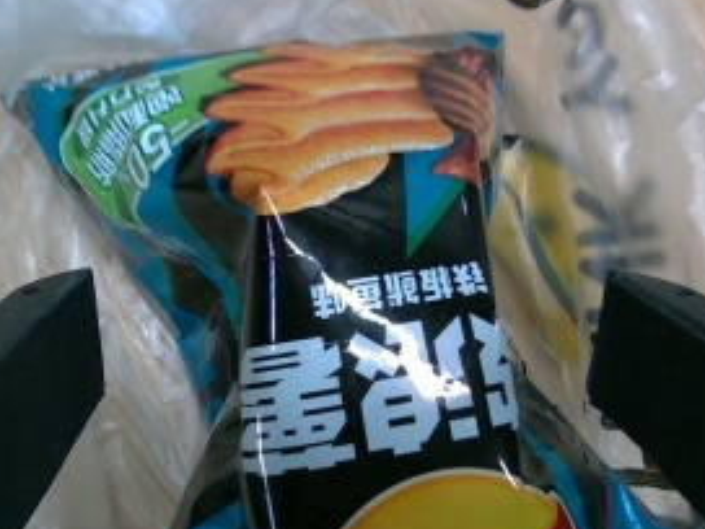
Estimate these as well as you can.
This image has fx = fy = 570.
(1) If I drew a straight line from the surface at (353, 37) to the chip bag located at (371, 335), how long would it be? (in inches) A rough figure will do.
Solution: The distance separating the surface at (353, 37) and the chip bag located at (371, 335) is roughly 6 in.
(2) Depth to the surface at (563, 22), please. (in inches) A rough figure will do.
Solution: The depth of the surface at (563, 22) is 8 in.
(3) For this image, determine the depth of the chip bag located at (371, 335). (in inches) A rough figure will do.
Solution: The distance from the camera to the chip bag located at (371, 335) is 4 in.
